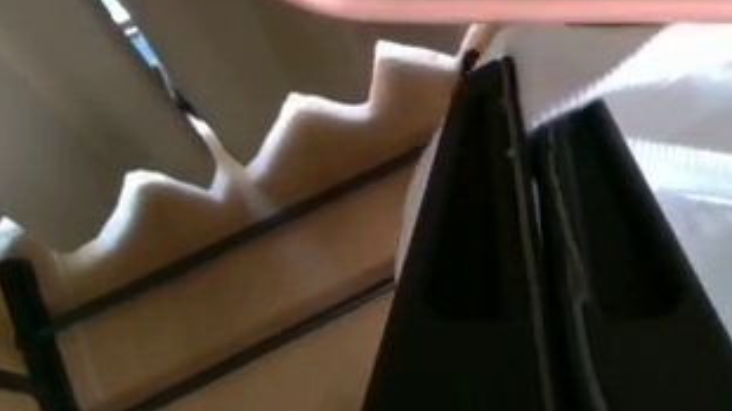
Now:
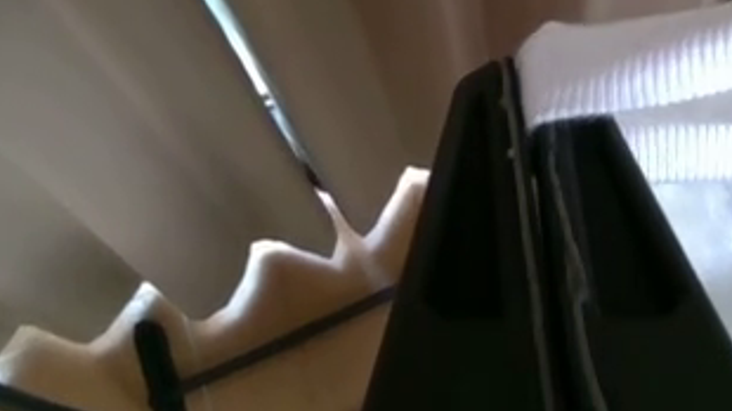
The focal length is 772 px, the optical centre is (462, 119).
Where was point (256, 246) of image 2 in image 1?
[130, 178]
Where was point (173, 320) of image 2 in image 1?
[40, 255]
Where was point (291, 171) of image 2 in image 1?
[161, 99]
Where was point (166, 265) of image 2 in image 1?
[27, 200]
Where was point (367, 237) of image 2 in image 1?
[249, 166]
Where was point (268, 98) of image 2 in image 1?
[128, 25]
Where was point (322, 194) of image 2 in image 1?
[197, 122]
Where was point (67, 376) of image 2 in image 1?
out of view
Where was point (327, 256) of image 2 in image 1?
[206, 186]
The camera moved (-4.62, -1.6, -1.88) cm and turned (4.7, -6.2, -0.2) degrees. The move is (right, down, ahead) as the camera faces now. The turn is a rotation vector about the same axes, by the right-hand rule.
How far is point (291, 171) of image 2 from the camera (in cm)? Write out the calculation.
Match in image 1: (161, 99)
Lens distortion: small
Corrected for the turn = (161, 99) rotated by (-4.7, 6.2, 0.2) degrees = (253, 161)
Shift in x = 253 - 291 = -38 px
Pixels from centre = 253 - 462 = -209 px
Depth = (focal length * move right - pixels from centre * move ahead) / shift = (772 * (-4.62) - (-209) * (-1.88)) / (-38) = (-3566.64 - 392.92) / (-38) = -3959.56 / (-38) = 104.2 cm
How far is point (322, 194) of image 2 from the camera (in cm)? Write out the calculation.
Match in image 1: (197, 122)
Lens distortion: small
Corrected for the turn = (197, 122) rotated by (-4.7, 6.2, 0.2) degrees = (287, 184)
Shift in x = 287 - 322 = -35 px
Pixels from centre = 287 - 462 = -175 px
Depth = (focal length * move right - pixels from centre * move ahead) / shift = (772 * (-4.62) - (-175) * (-1.88)) / (-35) = (-3566.64 - 329) / (-35) = -3895.64 / (-35) = 111.3 cm
